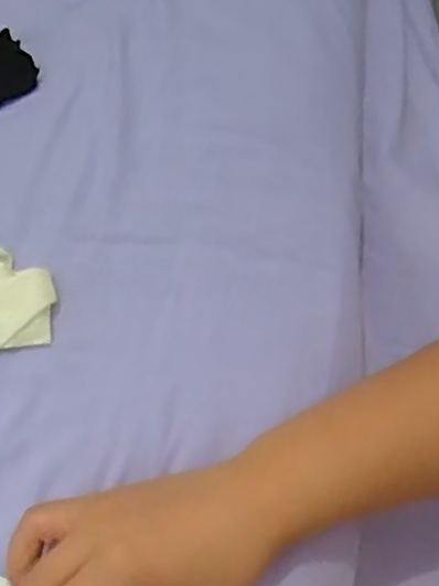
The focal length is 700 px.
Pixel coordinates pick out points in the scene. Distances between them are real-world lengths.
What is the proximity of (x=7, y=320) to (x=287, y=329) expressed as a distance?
165 mm

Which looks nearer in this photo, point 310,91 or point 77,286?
point 77,286

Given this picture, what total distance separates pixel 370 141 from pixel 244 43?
11.4cm

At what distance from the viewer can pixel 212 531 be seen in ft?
1.022

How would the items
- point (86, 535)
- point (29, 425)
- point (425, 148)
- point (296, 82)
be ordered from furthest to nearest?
1. point (425, 148)
2. point (296, 82)
3. point (29, 425)
4. point (86, 535)

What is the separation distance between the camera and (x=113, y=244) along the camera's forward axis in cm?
43.0

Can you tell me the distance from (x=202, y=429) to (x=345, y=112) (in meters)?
0.259

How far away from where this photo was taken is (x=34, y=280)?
1.352ft

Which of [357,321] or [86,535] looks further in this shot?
[357,321]

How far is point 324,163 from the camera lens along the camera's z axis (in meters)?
0.479

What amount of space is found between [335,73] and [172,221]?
18.1 centimetres

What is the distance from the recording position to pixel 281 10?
50.9 centimetres

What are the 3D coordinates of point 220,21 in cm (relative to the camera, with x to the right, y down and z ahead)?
(0.0, -19.5, 50.3)

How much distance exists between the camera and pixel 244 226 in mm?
436

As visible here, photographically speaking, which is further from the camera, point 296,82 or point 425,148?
point 425,148

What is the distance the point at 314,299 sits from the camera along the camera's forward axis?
427 millimetres

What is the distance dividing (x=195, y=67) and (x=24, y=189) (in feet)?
0.471

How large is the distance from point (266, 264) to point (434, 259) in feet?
0.445

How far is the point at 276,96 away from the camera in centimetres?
47.8

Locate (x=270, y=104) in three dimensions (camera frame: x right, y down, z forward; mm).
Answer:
(34, -127, 473)

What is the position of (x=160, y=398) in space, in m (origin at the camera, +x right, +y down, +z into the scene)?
(-0.034, 0.060, 0.393)

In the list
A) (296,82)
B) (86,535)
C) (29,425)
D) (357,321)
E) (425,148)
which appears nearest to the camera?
(86,535)

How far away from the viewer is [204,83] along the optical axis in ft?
1.558
